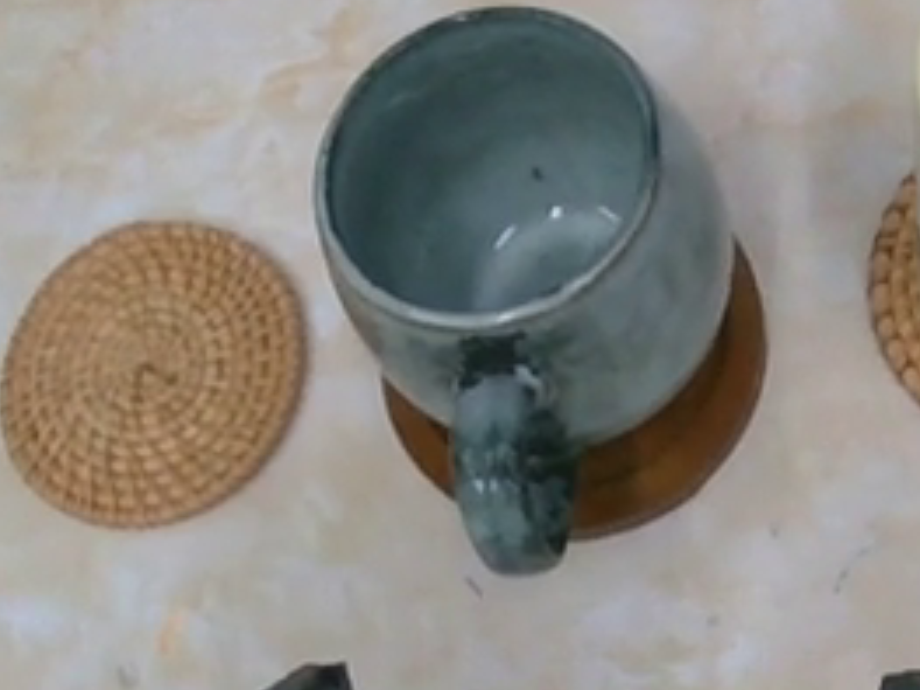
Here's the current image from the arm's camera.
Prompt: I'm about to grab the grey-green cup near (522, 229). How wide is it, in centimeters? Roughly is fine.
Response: 9 centimeters or so.

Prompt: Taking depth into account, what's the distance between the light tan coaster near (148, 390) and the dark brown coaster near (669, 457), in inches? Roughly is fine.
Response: Around 6 inches.

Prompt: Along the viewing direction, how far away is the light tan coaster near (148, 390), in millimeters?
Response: Close to 407 millimeters.

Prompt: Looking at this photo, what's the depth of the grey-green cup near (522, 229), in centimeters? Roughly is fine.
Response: Around 36 centimeters.

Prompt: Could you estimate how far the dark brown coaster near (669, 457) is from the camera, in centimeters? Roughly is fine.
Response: It's about 37 centimeters away.

